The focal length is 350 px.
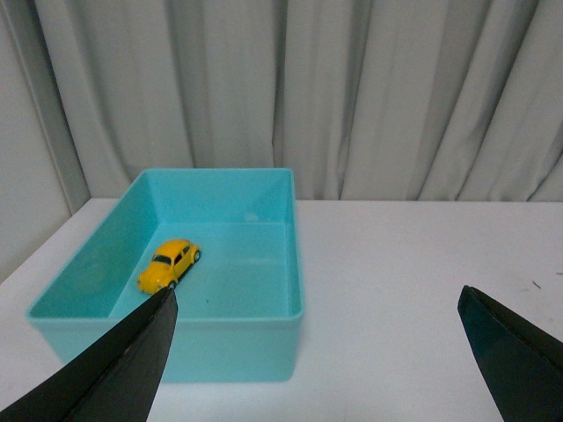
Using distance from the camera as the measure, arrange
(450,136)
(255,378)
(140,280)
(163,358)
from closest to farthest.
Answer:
(163,358) → (255,378) → (140,280) → (450,136)

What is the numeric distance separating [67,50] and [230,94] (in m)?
0.244

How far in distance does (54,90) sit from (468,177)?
28.61 inches

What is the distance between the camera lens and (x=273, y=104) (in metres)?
0.559

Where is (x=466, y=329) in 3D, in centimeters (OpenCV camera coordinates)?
(5.2, 3.2, 9.8)

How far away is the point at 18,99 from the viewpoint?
0.508 metres

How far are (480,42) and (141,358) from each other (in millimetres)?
609

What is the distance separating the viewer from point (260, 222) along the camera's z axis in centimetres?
60.8

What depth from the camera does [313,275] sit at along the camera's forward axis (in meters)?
0.498

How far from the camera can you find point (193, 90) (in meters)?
0.568

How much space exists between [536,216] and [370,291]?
1.362 feet

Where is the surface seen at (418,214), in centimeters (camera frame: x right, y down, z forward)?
(25.8, -0.2, 66.0)

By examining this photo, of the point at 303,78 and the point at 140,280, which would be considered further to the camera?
the point at 303,78

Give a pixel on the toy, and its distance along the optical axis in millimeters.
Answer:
(169, 265), 442 millimeters

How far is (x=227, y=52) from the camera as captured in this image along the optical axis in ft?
1.705

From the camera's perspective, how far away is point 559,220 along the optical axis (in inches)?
25.15

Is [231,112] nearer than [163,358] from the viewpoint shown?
No

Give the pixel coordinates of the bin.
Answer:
(296, 265)

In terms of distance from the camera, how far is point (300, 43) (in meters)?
0.502
